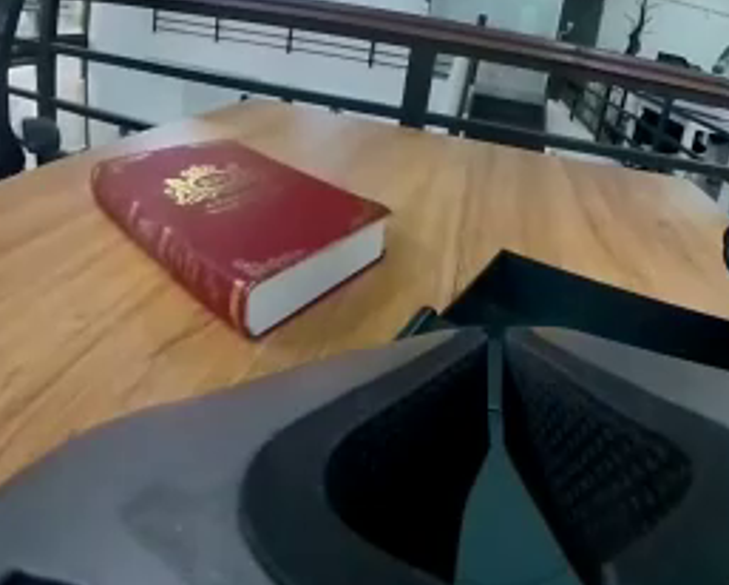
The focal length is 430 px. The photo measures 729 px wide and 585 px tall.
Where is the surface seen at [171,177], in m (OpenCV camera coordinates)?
(-0.199, -0.104, 0.430)

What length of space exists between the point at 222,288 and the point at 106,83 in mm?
6471

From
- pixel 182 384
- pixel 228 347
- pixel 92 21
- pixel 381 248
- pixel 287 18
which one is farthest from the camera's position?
pixel 92 21

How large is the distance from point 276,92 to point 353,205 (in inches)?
30.76

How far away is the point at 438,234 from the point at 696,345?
11.44 inches

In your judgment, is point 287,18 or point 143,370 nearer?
point 143,370

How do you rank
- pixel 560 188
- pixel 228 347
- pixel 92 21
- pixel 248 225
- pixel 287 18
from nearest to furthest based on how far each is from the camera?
pixel 228 347
pixel 248 225
pixel 560 188
pixel 287 18
pixel 92 21

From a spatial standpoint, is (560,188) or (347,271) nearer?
(347,271)

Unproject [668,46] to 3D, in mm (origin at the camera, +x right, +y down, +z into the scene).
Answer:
(3876, -2939, 3929)

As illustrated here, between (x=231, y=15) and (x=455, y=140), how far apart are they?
0.646 metres

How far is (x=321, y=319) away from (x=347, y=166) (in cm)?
34.3

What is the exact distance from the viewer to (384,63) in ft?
17.807

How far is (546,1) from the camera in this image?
13.539 ft

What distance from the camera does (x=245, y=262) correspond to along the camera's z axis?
1.077 feet

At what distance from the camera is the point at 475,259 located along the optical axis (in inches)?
17.68

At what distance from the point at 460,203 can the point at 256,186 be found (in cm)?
27.2

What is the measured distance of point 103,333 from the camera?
12.60 inches

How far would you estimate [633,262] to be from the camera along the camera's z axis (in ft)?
1.480

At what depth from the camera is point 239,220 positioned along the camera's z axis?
37.8cm

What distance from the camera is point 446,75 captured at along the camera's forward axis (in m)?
4.091

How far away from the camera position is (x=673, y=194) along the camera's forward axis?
644 mm

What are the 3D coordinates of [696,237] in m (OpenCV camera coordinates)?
(0.467, -0.046, 0.503)
